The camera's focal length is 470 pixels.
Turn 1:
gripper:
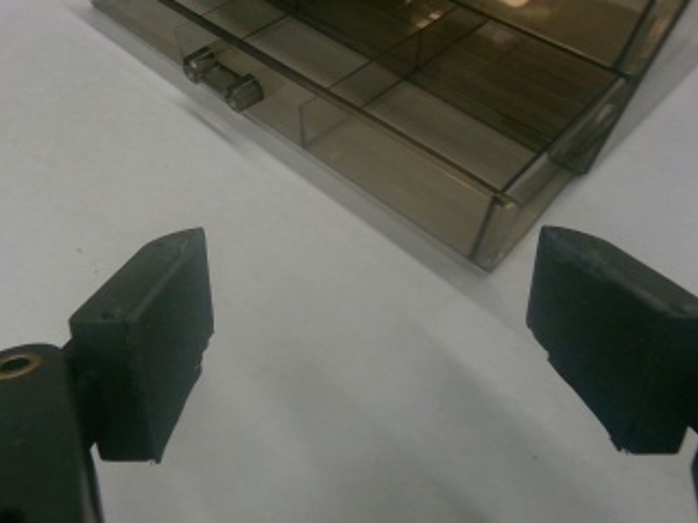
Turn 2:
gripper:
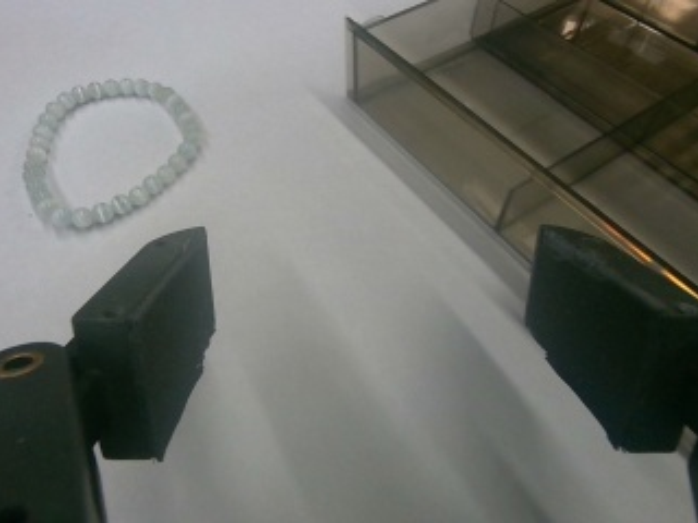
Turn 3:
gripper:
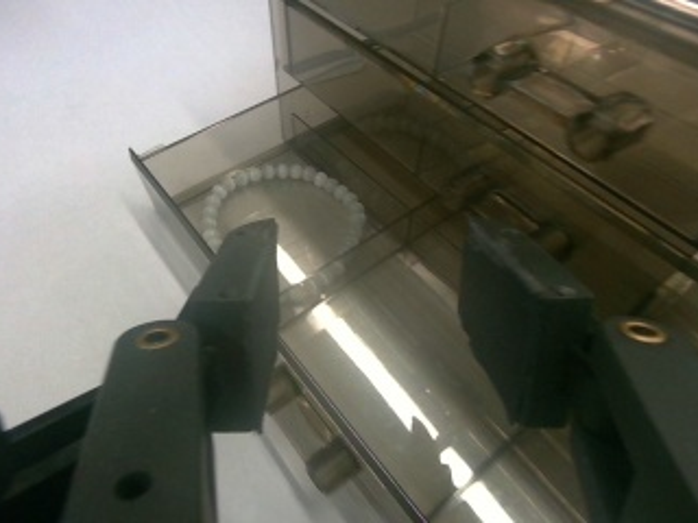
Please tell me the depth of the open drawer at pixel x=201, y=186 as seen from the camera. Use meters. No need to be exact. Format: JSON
{"result_m": 0.19}
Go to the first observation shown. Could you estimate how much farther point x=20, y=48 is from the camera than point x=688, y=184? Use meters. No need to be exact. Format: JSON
{"result_m": 0.03}
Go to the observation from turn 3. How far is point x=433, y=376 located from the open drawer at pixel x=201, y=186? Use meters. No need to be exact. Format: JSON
{"result_m": 0.12}
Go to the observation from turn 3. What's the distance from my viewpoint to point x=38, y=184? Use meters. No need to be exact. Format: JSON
{"result_m": 0.20}
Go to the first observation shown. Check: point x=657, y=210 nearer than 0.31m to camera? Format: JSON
{"result": true}
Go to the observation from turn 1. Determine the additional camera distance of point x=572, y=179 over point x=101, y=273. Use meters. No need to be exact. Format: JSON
{"result_m": 0.03}
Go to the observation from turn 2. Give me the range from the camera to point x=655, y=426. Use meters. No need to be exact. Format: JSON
{"result_m": 0.07}
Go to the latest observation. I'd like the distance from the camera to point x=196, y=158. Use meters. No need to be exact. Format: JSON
{"result_m": 0.18}
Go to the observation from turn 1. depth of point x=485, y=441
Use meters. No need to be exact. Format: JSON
{"result_m": 0.12}
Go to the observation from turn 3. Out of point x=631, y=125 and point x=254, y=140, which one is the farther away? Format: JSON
{"result": "point x=254, y=140"}
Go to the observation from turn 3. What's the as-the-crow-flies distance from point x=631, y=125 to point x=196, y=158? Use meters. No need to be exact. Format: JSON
{"result_m": 0.14}
